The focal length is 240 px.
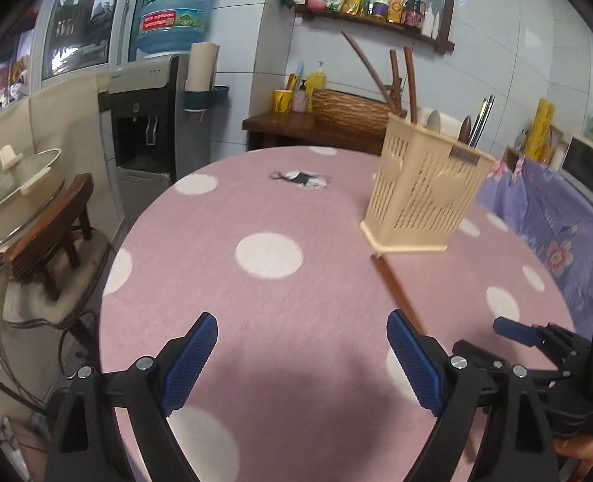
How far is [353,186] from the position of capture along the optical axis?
42.0cm

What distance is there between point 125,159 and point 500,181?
141.3 centimetres

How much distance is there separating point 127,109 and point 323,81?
86.7cm

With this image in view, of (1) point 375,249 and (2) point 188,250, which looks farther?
(1) point 375,249

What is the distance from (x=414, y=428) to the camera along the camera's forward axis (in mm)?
123

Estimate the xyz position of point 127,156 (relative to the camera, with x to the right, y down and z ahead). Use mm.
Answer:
(-656, -332, 725)

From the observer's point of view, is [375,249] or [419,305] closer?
[419,305]

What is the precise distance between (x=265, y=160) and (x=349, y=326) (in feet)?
1.211

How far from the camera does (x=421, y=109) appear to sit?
0.651m

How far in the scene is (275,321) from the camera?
192 millimetres

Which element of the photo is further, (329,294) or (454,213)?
(454,213)

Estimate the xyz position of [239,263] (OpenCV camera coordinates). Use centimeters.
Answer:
(-5.7, 2.2, 23.7)

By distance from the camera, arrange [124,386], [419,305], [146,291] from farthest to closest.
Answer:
[419,305] → [146,291] → [124,386]

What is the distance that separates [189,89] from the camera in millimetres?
587

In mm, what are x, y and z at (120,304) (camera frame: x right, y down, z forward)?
(-161, 57, 172)

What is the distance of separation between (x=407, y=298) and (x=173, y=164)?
0.802m

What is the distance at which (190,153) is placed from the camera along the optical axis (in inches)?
31.34

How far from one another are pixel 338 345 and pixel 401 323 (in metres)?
0.098

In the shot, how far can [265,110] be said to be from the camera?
3.083 feet

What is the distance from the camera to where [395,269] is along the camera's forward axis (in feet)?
0.857

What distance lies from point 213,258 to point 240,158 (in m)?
0.286

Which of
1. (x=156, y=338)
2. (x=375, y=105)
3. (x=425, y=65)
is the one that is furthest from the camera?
(x=425, y=65)

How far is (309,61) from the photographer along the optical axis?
95.1 cm
